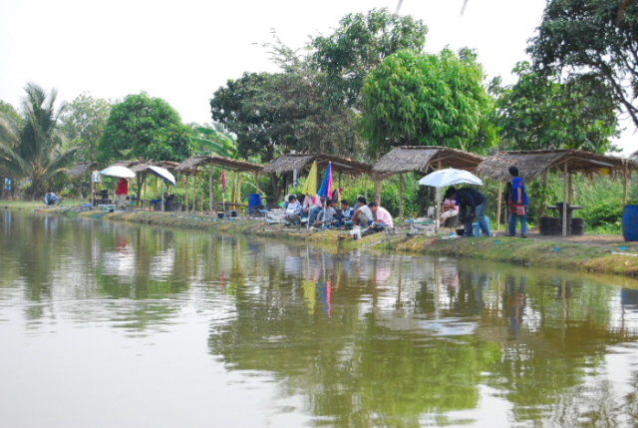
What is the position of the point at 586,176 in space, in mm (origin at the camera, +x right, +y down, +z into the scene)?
(7706, -1091, 24250)

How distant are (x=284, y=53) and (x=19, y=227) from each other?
634 inches

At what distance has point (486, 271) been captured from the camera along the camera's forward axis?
51.8ft

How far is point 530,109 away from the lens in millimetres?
25719

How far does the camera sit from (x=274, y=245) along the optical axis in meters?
23.0

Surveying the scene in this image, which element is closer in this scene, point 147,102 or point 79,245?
point 79,245

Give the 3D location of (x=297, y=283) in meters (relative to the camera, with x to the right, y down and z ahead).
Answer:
(-0.34, 1.11, 13.44)

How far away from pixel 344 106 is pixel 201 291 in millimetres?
27226

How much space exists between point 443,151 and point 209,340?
17.3 meters

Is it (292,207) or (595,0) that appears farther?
(292,207)

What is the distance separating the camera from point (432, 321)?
973 centimetres

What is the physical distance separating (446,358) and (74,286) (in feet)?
22.6

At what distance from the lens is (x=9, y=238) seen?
2353 centimetres

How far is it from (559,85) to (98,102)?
5006 cm

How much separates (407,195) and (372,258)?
58.3 ft

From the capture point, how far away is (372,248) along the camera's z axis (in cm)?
2170

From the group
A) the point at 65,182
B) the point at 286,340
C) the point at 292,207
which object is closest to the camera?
the point at 286,340

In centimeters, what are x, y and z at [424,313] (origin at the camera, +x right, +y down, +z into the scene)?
(129, 122, 1034)

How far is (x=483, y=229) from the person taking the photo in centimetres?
2020

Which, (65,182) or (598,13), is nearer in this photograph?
(598,13)

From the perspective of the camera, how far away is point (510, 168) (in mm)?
19672

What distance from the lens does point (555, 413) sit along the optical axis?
5.81 meters

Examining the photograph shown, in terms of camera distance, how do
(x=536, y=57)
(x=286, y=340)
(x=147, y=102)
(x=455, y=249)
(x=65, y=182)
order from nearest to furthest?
(x=286, y=340), (x=455, y=249), (x=536, y=57), (x=147, y=102), (x=65, y=182)
